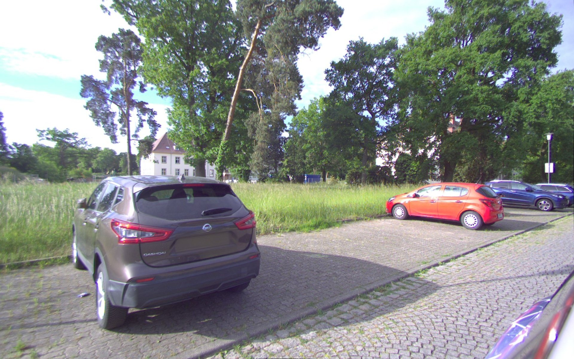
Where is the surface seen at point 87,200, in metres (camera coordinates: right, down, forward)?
(-3.10, 0.37, 4.69)

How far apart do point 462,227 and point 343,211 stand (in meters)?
3.96

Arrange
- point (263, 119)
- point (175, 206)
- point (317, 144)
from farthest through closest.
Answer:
point (317, 144)
point (263, 119)
point (175, 206)

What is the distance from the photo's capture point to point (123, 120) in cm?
4331

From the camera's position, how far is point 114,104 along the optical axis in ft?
133

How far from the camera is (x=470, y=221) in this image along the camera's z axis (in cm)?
969

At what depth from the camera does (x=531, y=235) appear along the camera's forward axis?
8.63 metres

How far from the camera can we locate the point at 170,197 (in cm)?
340

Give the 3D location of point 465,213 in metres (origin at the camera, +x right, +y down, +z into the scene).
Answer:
(6.06, 1.19, 9.87)

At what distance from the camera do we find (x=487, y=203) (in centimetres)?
941

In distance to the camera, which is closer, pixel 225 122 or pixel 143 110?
pixel 225 122

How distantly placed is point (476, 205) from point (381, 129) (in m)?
24.9

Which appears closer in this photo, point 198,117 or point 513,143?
point 198,117

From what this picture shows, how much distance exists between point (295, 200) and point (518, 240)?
630 cm

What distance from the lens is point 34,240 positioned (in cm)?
582

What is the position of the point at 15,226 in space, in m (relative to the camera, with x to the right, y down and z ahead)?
(-5.25, 0.94, 5.83)

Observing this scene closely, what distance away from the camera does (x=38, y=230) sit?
611cm

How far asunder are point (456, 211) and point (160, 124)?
41025 millimetres

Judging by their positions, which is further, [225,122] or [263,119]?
[225,122]

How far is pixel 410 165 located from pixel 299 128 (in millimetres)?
22762

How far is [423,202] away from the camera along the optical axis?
35.7 ft

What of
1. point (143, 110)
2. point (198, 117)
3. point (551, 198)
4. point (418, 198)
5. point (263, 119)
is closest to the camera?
point (418, 198)

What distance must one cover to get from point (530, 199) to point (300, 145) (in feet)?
143
